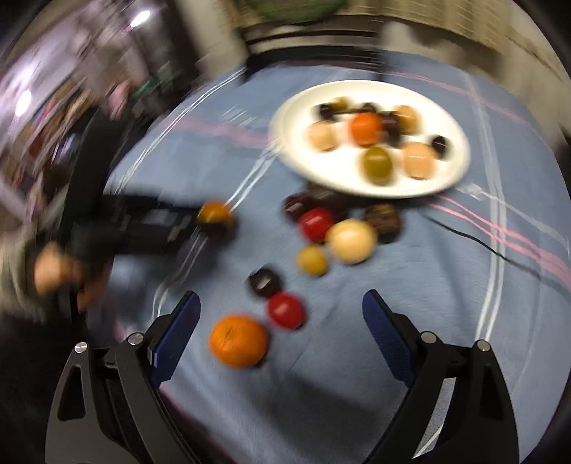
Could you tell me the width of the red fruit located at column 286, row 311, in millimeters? 33
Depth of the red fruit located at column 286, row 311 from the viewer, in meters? 0.163
